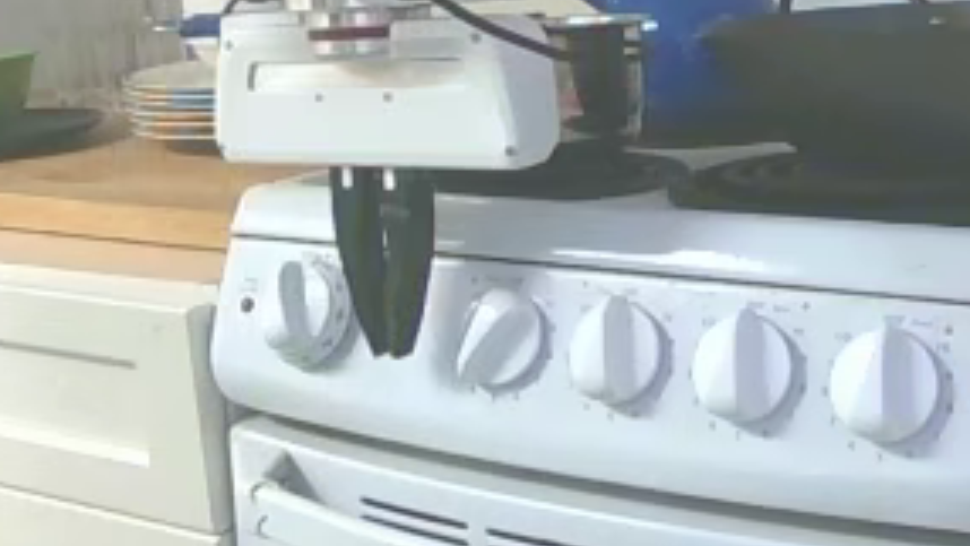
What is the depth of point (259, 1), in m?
0.712
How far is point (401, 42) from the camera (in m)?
0.646
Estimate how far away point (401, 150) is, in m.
0.656
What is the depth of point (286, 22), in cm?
68.6
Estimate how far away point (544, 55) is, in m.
0.646
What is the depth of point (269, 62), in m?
0.696
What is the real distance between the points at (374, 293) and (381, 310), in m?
0.010
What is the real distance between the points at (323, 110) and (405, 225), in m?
0.072
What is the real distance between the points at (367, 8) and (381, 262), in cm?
13.3
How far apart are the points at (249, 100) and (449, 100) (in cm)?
13.0
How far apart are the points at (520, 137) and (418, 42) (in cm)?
7.0
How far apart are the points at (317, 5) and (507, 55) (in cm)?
9.8
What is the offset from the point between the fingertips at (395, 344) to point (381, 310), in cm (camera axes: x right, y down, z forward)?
-0.4, -2.0, -1.2
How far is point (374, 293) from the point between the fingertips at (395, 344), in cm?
3.1
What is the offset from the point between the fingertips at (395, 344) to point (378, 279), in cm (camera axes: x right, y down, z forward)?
-0.7, -3.4, -0.7
